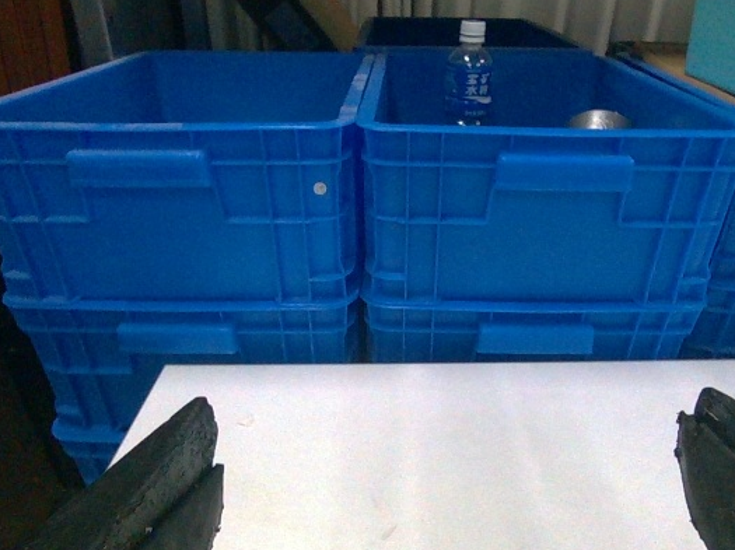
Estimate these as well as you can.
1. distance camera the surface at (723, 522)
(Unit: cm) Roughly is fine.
Roughly 8 cm from the viewpoint.
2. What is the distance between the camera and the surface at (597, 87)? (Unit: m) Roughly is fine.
Roughly 0.78 m from the viewpoint.
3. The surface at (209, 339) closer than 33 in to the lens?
Yep
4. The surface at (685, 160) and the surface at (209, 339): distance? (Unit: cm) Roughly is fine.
42 cm
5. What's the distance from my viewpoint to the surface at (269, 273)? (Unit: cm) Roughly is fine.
Maybe 49 cm.
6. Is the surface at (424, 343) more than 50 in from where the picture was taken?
Nope
